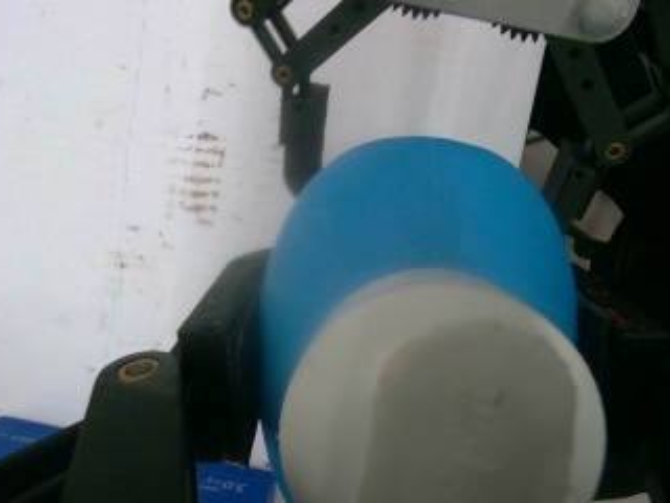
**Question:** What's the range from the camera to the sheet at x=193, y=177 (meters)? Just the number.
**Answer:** 0.363

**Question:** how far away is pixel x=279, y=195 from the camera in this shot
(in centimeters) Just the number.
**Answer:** 35.8

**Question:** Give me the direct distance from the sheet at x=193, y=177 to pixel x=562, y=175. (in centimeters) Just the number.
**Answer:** 28.2

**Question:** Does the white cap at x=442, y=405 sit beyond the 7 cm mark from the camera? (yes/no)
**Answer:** no

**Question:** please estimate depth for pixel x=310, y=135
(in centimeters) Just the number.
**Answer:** 17.7

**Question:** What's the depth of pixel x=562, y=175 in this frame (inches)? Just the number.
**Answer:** 6.3

